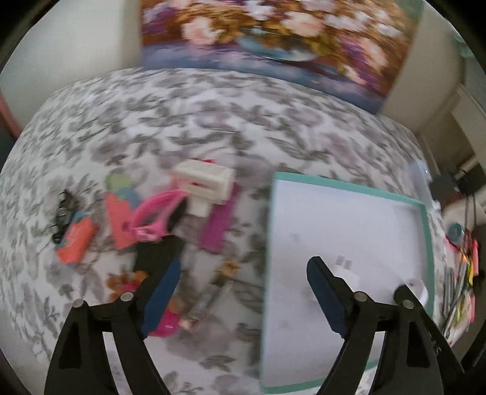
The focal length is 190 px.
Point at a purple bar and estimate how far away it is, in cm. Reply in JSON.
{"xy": [219, 225], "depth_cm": 19.0}
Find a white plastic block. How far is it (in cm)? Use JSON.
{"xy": [207, 182], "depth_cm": 16.4}
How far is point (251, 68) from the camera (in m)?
0.317
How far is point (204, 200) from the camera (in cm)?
18.6
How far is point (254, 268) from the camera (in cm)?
18.5
